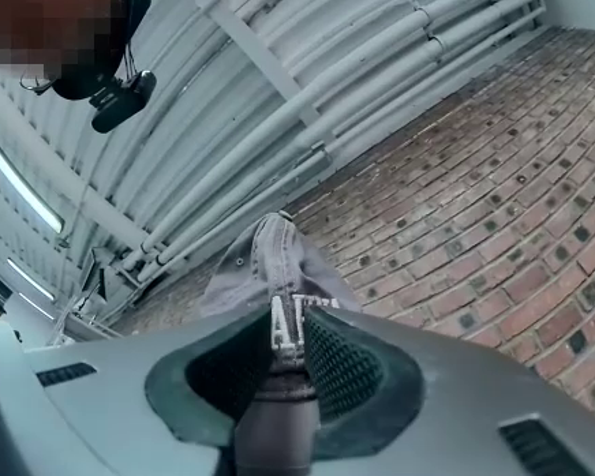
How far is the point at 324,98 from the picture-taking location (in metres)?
1.035

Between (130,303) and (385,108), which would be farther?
(130,303)

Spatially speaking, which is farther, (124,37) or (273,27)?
(273,27)

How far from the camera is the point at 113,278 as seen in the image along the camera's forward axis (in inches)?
72.73

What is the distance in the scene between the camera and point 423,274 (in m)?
0.526

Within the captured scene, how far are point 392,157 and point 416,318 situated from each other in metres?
0.724

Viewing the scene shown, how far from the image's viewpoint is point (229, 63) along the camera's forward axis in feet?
3.083

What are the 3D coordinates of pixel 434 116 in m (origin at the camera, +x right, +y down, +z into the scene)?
(0.716, -0.586, 0.826)

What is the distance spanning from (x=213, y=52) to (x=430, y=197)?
55.40 inches

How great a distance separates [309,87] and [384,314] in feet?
3.145

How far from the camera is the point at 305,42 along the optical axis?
0.895m

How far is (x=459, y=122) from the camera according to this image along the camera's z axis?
27.50 inches

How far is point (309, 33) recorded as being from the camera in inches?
33.67

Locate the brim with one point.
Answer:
(276, 441)

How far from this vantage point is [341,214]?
35.25 inches

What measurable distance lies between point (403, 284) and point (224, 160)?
100.4 cm

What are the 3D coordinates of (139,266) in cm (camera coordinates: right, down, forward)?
(-151.5, 33.3, 170.1)
